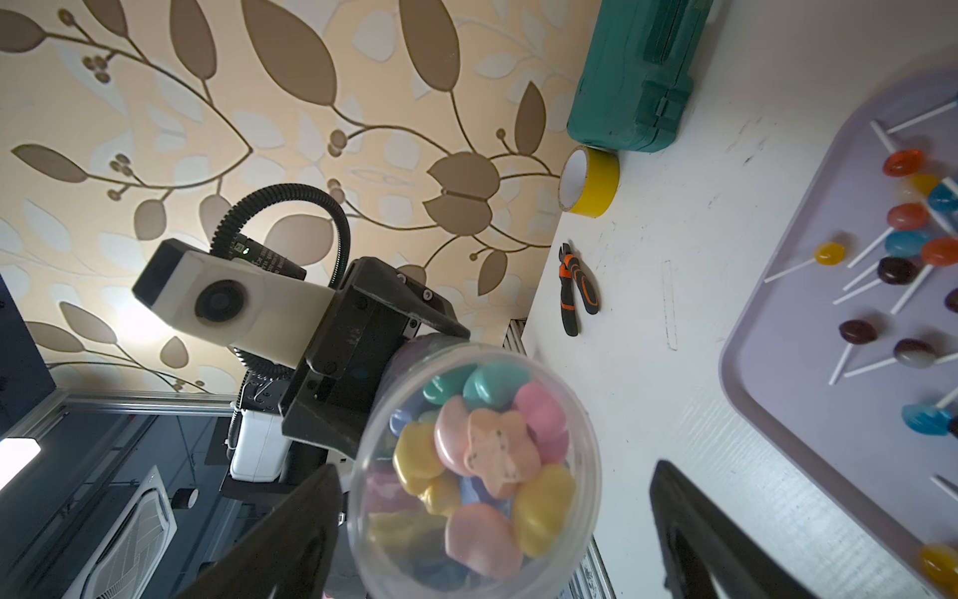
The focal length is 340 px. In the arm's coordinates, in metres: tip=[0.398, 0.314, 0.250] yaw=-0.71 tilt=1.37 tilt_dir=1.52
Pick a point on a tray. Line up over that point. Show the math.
Tray: at (839, 431)
Where the gripper would land: (583, 483)
Error right in the picture ~ -0.041 m (measured in the arm's xy plane; from this camera angle, the point appears right of the landing spot)
Error up in the picture ~ 0.022 m
Picture right, in the arm's axes = (cos(yaw), sin(yaw)) = (cos(-0.71), sin(-0.71)) = (0.758, -0.652)
Picture up, in the arm's axes = (-sin(yaw), cos(yaw)) = (0.652, 0.758)
Move = error right * picture right + error up * picture up = -0.041 * (0.758, -0.652) + 0.022 * (0.652, 0.758) = (-0.017, 0.043) m
Target = tip + move = (0.398, 0.314) + (-0.017, 0.043) = (0.381, 0.357) m
Length of the move = sqrt((-0.017)**2 + 0.043**2) = 0.046 m
Already lined up (within 0.02 m)? 0.046 >= 0.02, so no
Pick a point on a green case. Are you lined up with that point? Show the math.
Green case: at (633, 90)
Where the gripper would land: (583, 483)
Error right in the picture ~ -0.082 m (measured in the arm's xy plane; from this camera angle, the point appears right of the landing spot)
Error up in the picture ~ 0.339 m
Picture right, in the arm's axes = (cos(yaw), sin(yaw)) = (cos(-0.71), sin(-0.71)) = (0.758, -0.652)
Picture up, in the arm's axes = (-sin(yaw), cos(yaw)) = (0.652, 0.758)
Move = error right * picture right + error up * picture up = -0.082 * (0.758, -0.652) + 0.339 * (0.652, 0.758) = (0.159, 0.310) m
Target = tip + move = (0.398, 0.314) + (0.159, 0.310) = (0.557, 0.624) m
Length of the move = sqrt(0.159**2 + 0.310**2) = 0.348 m
Lined up (within 0.02 m)? 0.348 >= 0.02, so no
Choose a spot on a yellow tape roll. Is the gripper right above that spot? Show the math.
Yellow tape roll: at (590, 171)
Where the gripper would land: (583, 483)
Error right in the picture ~ -0.186 m (measured in the arm's xy plane; from this camera angle, the point appears right of the landing spot)
Error up in the picture ~ 0.331 m
Picture right, in the arm's axes = (cos(yaw), sin(yaw)) = (cos(-0.71), sin(-0.71)) = (0.758, -0.652)
Picture up, in the arm's axes = (-sin(yaw), cos(yaw)) = (0.652, 0.758)
Move = error right * picture right + error up * picture up = -0.186 * (0.758, -0.652) + 0.331 * (0.652, 0.758) = (0.075, 0.372) m
Target = tip + move = (0.398, 0.314) + (0.075, 0.372) = (0.473, 0.686) m
Length of the move = sqrt(0.075**2 + 0.372**2) = 0.379 m
Lined up (within 0.02 m)? 0.379 >= 0.02, so no
